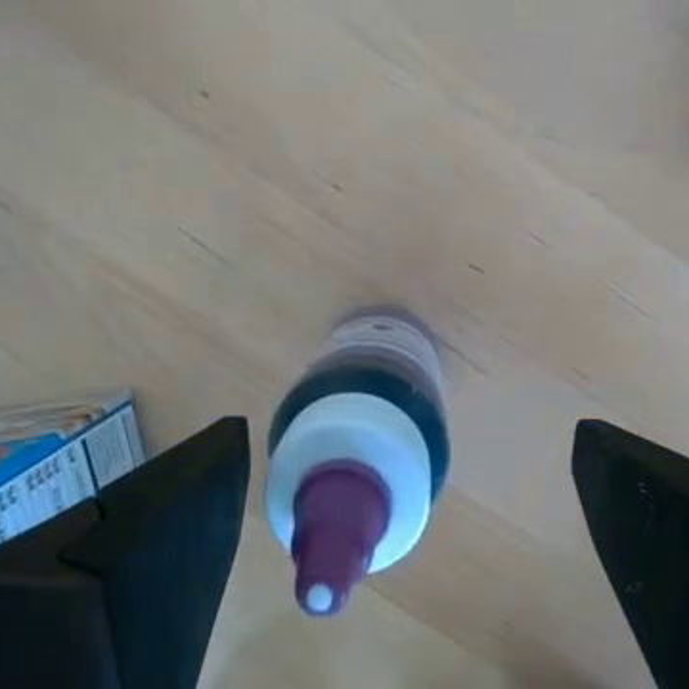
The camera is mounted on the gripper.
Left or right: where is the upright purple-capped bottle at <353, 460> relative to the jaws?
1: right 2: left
2
